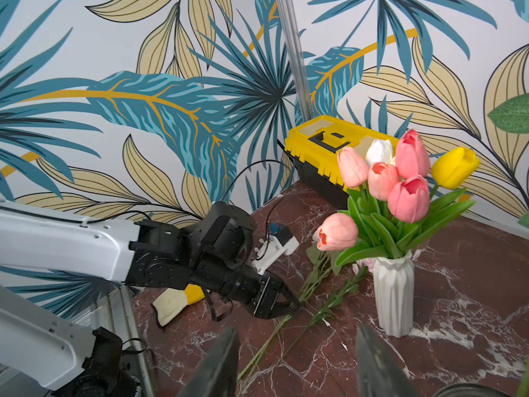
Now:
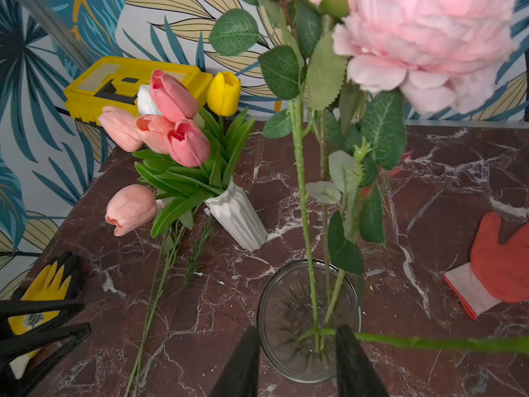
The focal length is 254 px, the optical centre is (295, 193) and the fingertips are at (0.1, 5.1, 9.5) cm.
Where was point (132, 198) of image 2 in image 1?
[343, 224]
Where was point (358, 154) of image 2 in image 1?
out of view
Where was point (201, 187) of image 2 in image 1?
[386, 243]
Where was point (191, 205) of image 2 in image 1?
[368, 254]
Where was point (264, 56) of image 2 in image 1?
out of view
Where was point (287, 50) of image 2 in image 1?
out of view
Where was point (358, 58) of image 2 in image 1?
out of view
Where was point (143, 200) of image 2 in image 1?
[351, 230]
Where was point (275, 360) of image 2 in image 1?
out of view
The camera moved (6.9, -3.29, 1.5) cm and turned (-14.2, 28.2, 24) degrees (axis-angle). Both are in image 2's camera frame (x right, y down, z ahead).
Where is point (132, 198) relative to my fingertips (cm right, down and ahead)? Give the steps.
Same point in image 1: (343, 224)
Lens distortion: small
With the camera's turn undone = (343, 224) rotated by (14.2, -28.2, -24) degrees = (213, 165)
Disparity in x = 213 - 132 = 81 px
Pixels from centre = 213 - 295 = -82 px
Depth = (focal length · move right - pixels from centre · move ahead) / disparity = (254 · 6.9 - (-82) · 1.5) / 81 = (1752.6 - (-123)) / 81 = 1875.6 / 81 = 23.2 cm
Right of the camera = (x - centre x) · depth / focal length = (132 - 295) · 23.2 / 254 = -14.9 cm
Down from the camera = (y - centre y) · depth / focal length = (198 - 193) · 23.2 / 254 = 0.5 cm
From the fingertips = (right, down, depth) - fingertips = (-14.9, 0.5, 23.2) - (0.1, 5.1, 9.5) = (-15.0, -4.6, 13.7) cm
Would closing now pinch that exact spot? no
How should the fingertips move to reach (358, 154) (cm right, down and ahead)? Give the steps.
Same point in image 1: out of view, so can't triangulate
Depth ≈ 14.2 cm
Right of the camera ≈ 3.5 cm
Down from the camera ≈ -2.0 cm
From the fingertips = (right, down, depth) - fingertips = (3.5, -2.0, 14.2) - (0.1, 5.1, 9.5) = (3.4, -7.1, 4.7) cm
Would closing now pinch that exact spot? no
